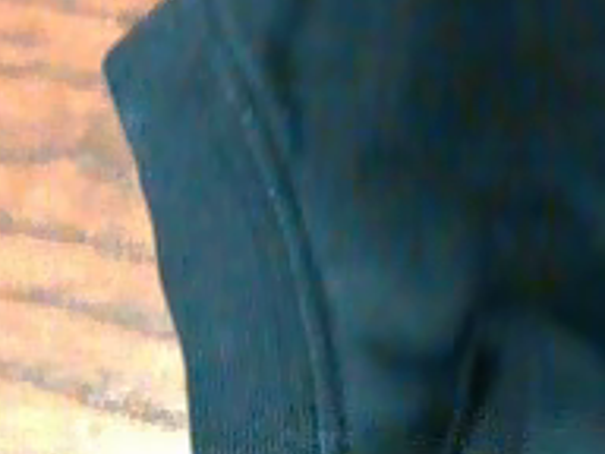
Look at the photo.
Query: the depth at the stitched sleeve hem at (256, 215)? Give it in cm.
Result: 14.9 cm.
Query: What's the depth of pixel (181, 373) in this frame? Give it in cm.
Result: 15.9 cm.
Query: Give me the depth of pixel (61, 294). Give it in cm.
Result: 16.2 cm.
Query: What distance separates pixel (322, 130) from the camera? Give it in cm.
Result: 14.5 cm.
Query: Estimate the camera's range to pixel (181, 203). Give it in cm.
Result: 15.3 cm.
